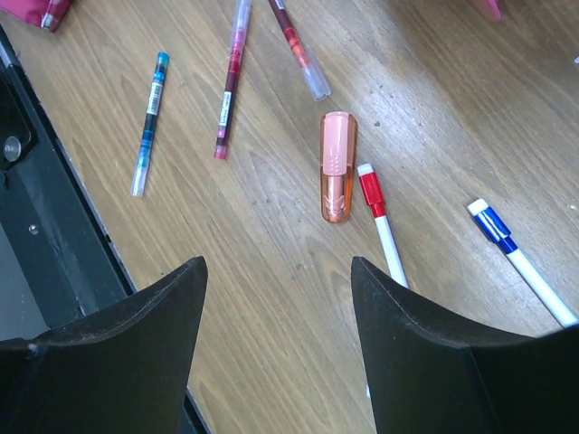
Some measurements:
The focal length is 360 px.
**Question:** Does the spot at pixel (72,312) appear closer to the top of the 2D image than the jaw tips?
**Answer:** no

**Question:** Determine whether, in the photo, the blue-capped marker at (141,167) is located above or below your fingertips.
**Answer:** above

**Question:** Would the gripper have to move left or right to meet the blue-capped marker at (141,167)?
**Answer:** left

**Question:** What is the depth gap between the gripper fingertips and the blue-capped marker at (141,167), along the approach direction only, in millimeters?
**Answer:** 184 millimeters

